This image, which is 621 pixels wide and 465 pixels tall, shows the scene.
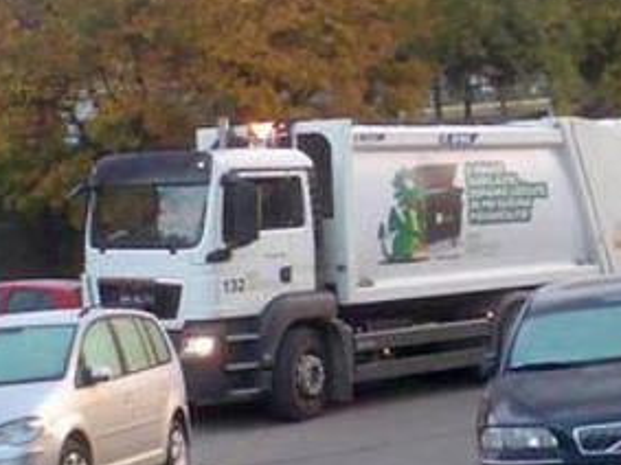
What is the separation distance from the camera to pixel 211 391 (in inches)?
854

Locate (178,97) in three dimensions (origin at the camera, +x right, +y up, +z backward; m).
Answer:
(-1.95, 2.00, -30.82)

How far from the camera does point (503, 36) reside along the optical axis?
110 feet

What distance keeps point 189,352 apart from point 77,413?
19.7ft

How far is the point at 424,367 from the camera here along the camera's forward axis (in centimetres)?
2438

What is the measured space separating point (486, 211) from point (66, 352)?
32.7ft

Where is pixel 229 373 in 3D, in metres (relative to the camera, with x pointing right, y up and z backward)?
(-0.85, -1.48, -21.79)

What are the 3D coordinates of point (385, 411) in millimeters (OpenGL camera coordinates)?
(833, -1999, -23308)

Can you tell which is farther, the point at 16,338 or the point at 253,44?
the point at 253,44

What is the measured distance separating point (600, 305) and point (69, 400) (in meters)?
4.01

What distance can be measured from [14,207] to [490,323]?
36.6 feet

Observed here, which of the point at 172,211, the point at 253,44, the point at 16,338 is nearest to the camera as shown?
the point at 16,338

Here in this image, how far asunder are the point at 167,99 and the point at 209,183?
9.28 m

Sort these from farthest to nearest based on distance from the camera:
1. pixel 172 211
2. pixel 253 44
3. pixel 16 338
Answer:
1. pixel 253 44
2. pixel 172 211
3. pixel 16 338

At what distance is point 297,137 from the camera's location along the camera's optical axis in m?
23.2

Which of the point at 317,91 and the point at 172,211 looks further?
the point at 317,91

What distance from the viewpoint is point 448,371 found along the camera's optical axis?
26.6 meters

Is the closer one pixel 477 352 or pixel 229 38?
pixel 477 352

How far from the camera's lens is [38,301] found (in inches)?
976

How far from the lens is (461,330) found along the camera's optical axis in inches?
977

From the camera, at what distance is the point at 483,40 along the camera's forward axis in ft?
111

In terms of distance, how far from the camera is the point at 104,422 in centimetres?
1588

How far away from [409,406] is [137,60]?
9.12m
